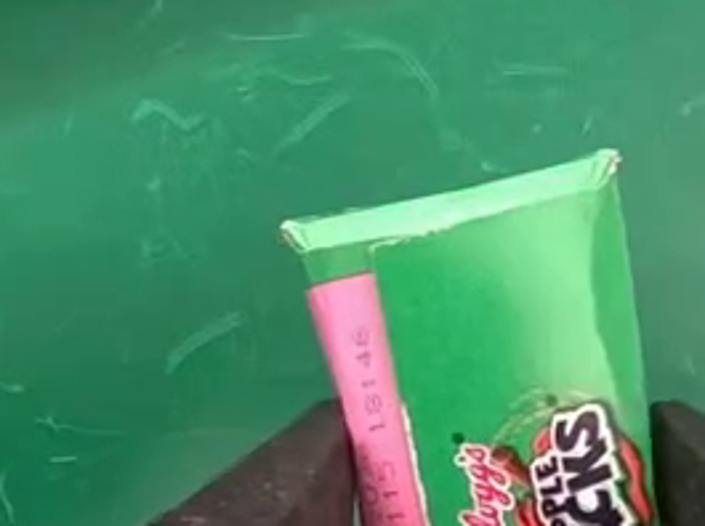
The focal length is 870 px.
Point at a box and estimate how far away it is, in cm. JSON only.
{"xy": [496, 413], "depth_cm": 9.2}
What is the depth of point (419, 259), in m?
0.092
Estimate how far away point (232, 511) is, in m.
0.074
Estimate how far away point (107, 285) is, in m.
0.224
